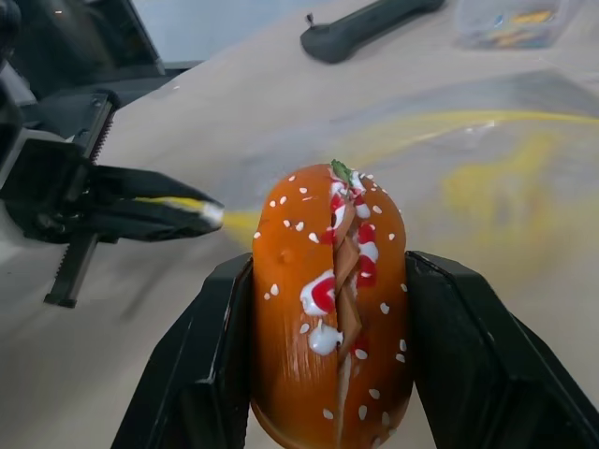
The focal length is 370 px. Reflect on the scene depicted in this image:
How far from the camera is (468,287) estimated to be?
6.7 cm

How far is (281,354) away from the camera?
0.07 m

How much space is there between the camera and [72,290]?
18.7cm

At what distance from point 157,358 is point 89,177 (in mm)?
166

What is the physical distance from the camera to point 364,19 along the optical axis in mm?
451

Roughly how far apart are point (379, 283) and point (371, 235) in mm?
11

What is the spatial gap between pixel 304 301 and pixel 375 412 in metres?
0.03

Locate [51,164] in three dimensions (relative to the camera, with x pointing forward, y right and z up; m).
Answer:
(0.183, -0.124, 0.031)

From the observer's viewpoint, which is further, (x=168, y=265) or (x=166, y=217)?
(x=168, y=265)

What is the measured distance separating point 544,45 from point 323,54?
9.20 inches

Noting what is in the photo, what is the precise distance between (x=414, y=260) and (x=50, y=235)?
0.20 m

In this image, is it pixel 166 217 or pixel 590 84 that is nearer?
pixel 166 217

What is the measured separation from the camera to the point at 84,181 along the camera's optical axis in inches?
7.55

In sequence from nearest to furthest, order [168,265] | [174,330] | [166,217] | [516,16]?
[174,330]
[166,217]
[168,265]
[516,16]

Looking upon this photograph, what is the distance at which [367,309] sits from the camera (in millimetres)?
72

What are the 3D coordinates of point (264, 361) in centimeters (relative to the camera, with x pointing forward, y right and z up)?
(7.2, -0.6, -2.7)

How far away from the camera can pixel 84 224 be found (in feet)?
0.62

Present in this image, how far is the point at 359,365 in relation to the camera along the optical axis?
0.07 m

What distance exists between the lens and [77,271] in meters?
0.19

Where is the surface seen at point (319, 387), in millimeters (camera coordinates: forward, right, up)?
(66, 4, -29)

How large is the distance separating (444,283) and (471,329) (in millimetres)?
11

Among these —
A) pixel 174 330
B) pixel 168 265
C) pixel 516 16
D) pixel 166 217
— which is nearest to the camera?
pixel 174 330

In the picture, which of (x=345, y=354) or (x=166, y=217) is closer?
(x=345, y=354)
